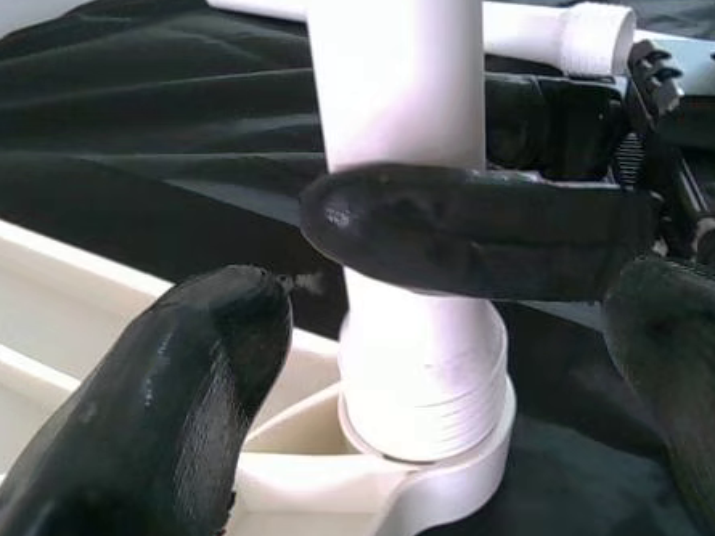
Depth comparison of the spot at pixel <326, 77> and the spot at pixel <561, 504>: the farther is the spot at pixel <561, 504>.
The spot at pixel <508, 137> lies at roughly 6.7 in from the camera.
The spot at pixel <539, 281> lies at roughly 4.6 in from the camera.
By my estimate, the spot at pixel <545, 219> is 4.5 in from the camera.
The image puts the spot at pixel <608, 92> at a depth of 6.5 in.
